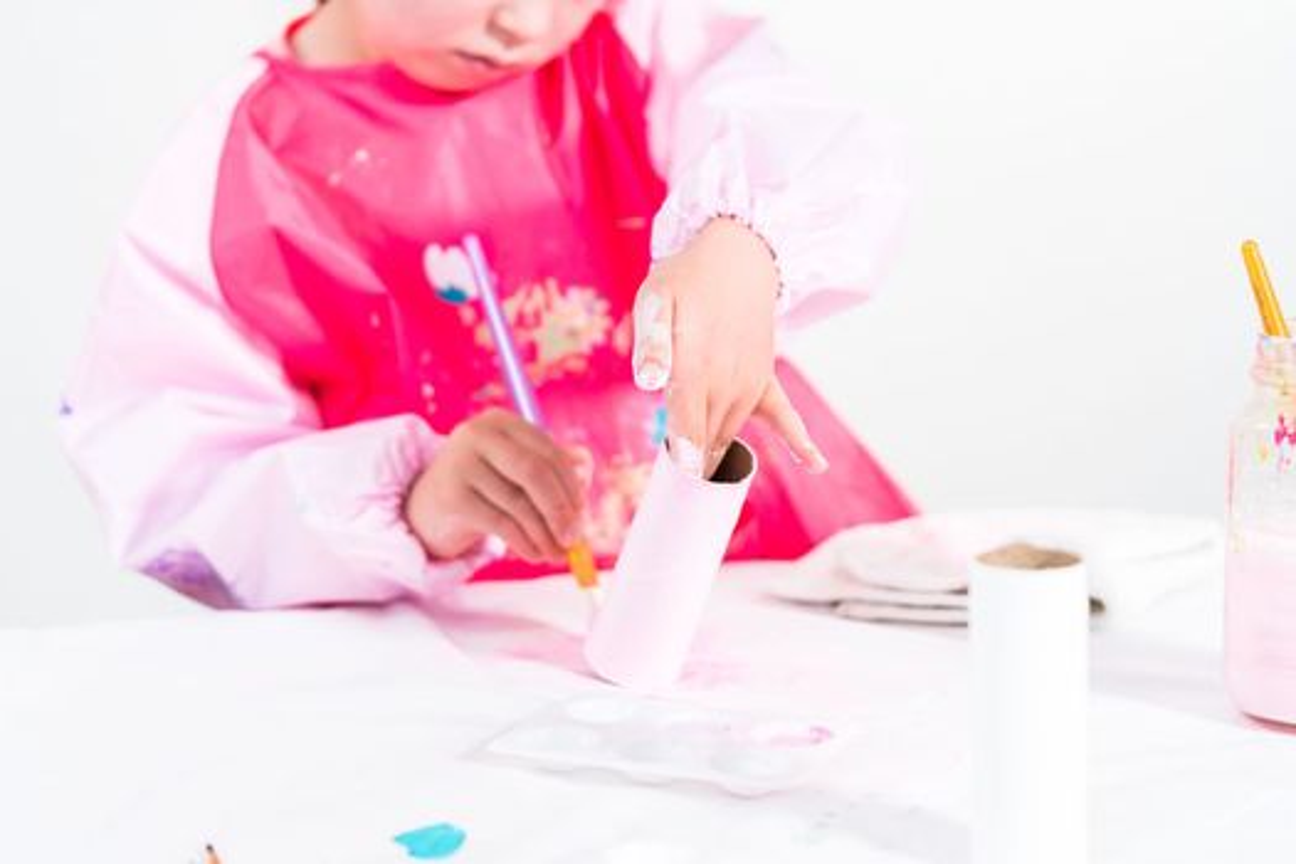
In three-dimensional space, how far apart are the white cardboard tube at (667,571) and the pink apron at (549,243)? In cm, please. 25.3 centimetres
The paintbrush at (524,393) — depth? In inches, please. 48.5 inches
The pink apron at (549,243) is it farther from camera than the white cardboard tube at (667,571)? yes
